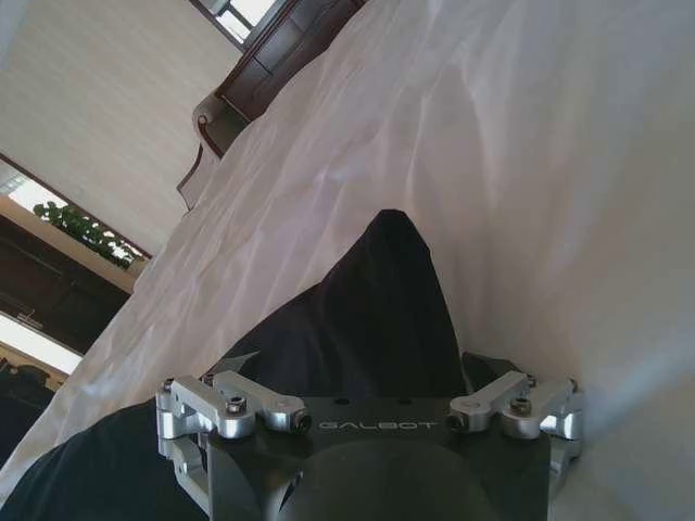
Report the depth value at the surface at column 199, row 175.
Its depth is about 151.8 inches.
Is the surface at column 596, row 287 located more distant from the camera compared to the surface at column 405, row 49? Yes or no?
no
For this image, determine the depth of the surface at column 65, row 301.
177.7 inches, roughly.
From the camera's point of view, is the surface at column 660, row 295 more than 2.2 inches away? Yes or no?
yes
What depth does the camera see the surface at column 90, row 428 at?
16.8 inches from the camera.
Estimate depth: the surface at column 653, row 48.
The surface at column 653, row 48 sits about 7.5 inches away.
